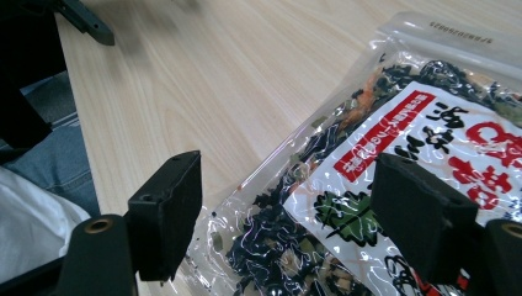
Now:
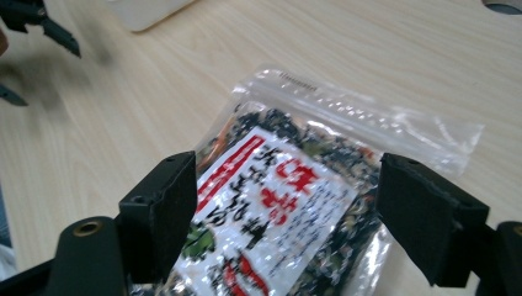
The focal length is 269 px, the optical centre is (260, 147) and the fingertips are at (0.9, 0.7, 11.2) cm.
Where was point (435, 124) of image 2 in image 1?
out of view
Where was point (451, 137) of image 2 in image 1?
out of view
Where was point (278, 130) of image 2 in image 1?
[451, 86]
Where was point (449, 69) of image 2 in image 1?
out of view
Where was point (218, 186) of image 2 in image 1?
[380, 148]
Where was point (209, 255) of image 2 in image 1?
[382, 241]
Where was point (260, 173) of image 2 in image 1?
[441, 136]
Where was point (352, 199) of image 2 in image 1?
out of view
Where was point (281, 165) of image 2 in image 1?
[472, 129]
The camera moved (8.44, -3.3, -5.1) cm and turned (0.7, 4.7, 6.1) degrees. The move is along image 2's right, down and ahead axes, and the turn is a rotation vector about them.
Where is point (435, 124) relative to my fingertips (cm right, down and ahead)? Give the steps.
In image 1: out of view, so can't triangulate
Depth by eye ~ 21.7 cm
Right of the camera = (x - centre x) * depth / focal length = (435 - 260) * 21.7 / 269 = 14.1 cm
Down from the camera = (y - centre y) * depth / focal length = (124 - 147) * 21.7 / 269 = -1.9 cm
From the fingertips = (right, down, depth) - fingertips = (14.1, -1.9, 21.7) - (0.9, 0.7, 11.2) = (13.2, -2.6, 10.5) cm
Would closing now pinch that exact spot? no
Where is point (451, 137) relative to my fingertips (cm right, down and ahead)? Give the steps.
In image 1: out of view, so can't triangulate
Depth by eye ~ 20.8 cm
Right of the camera = (x - centre x) * depth / focal length = (451 - 260) * 20.8 / 269 = 14.8 cm
Down from the camera = (y - centre y) * depth / focal length = (137 - 147) * 20.8 / 269 = -0.8 cm
From the fingertips = (right, down, depth) - fingertips = (14.8, -0.8, 20.8) - (0.9, 0.7, 11.2) = (13.9, -1.5, 9.6) cm
Would closing now pinch that exact spot? no
